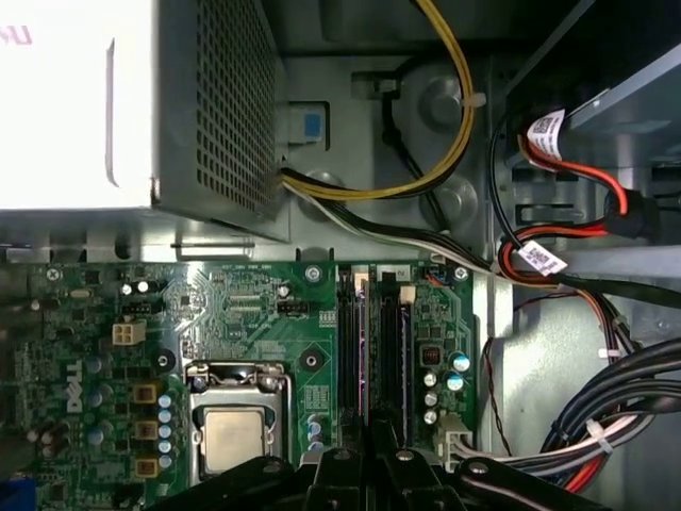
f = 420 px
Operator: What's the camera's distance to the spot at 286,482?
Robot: 10 cm
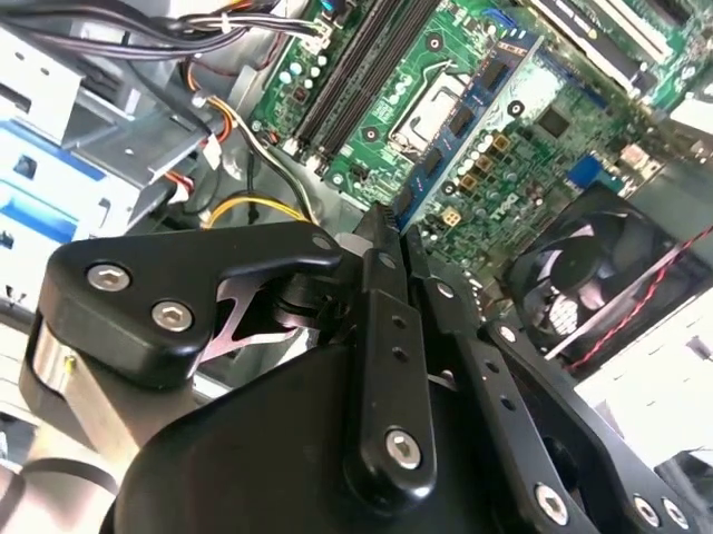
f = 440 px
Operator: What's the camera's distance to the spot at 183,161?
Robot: 34 cm
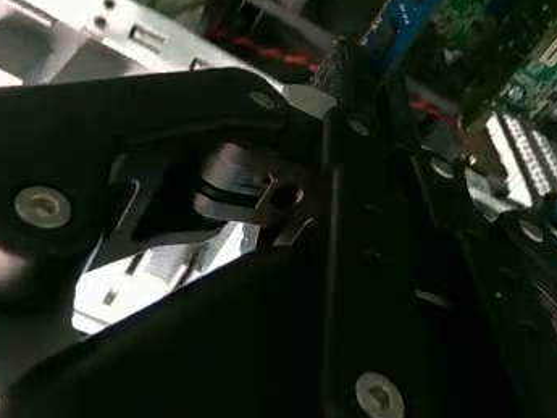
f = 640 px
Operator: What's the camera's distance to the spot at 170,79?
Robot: 11 cm
